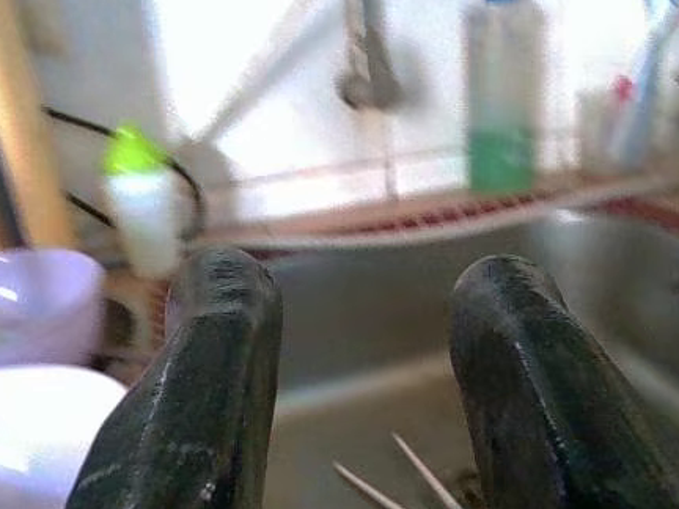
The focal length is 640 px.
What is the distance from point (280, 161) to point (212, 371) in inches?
20.78

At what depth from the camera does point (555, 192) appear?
0.60m

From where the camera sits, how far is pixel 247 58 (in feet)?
1.79

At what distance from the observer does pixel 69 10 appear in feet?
1.63

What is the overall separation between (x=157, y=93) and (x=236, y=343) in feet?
1.66

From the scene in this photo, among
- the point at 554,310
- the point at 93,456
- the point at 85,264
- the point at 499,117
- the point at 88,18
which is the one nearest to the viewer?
the point at 93,456

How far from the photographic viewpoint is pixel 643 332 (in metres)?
0.54

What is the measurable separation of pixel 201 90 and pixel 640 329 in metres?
0.43

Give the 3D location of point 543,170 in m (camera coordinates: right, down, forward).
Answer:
(0.212, -0.088, 0.667)

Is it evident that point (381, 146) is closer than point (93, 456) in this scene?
No

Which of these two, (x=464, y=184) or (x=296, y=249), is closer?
(x=296, y=249)

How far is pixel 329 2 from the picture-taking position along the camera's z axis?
0.55m

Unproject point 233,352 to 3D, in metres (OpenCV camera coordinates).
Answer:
(-0.012, 0.011, 0.070)

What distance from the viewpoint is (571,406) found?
0.217 ft

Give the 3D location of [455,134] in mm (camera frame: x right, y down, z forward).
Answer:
(113, -118, 627)

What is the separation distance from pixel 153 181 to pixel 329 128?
196 mm

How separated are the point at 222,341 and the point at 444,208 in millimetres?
531

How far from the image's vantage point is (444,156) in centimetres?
63.1

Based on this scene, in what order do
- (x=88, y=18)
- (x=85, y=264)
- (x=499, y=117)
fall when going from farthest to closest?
(x=499, y=117) > (x=88, y=18) > (x=85, y=264)

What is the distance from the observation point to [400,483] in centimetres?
47.1

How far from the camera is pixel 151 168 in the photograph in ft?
1.48

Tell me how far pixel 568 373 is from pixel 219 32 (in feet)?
1.71

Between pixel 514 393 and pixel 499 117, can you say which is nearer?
pixel 514 393
